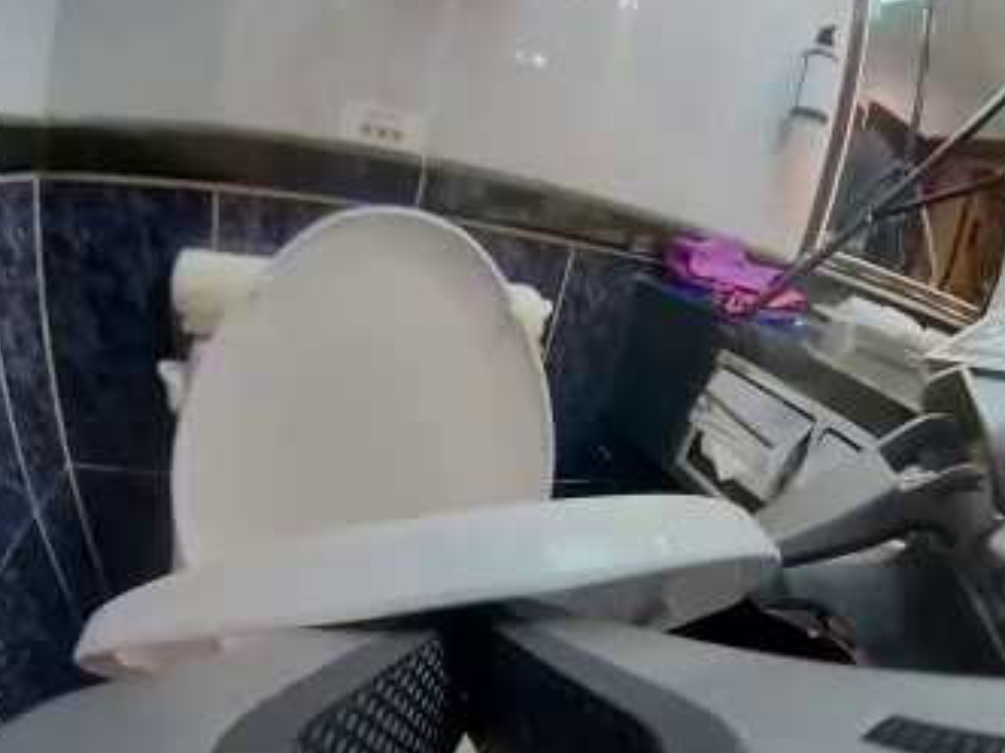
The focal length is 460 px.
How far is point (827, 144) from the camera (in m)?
0.652
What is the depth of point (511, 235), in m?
0.590
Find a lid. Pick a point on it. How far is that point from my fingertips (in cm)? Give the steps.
Where the fingertips would meet: pixel (492, 577), depth ~ 11.0 cm
Lid: pixel (378, 381), depth ~ 39.9 cm
Ahead = object depth - fingertip depth = 39.9 - 11.0 = 28.9 cm
Right of the fingertips ~ -8.1 cm
Down from the fingertips ~ -4.1 cm
Distance = sqrt(ahead**2 + right**2 + down**2) = sqrt(28.9**2 + (-8.1)**2 + (-4.1)**2) = 30.3 cm
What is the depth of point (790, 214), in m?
0.691
